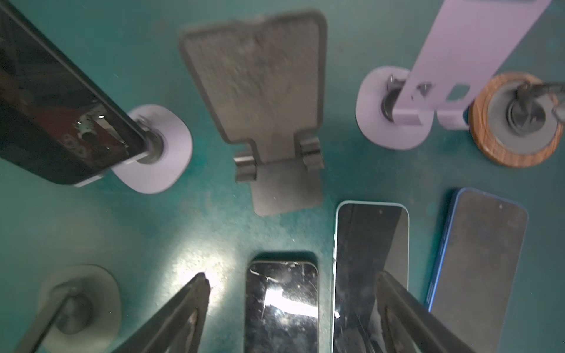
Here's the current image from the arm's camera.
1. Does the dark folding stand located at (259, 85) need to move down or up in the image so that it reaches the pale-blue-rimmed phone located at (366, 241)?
down
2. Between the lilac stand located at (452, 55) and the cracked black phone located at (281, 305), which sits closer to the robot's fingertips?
the cracked black phone
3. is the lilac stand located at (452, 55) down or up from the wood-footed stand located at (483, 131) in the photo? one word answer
up
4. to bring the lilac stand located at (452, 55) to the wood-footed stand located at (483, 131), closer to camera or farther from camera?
farther
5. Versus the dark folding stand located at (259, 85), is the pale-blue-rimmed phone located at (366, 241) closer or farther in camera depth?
farther
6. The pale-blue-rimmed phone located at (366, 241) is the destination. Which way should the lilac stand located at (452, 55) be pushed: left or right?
left
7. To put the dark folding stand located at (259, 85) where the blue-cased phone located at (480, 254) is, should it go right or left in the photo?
right
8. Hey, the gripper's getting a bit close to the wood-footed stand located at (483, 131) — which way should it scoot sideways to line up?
right
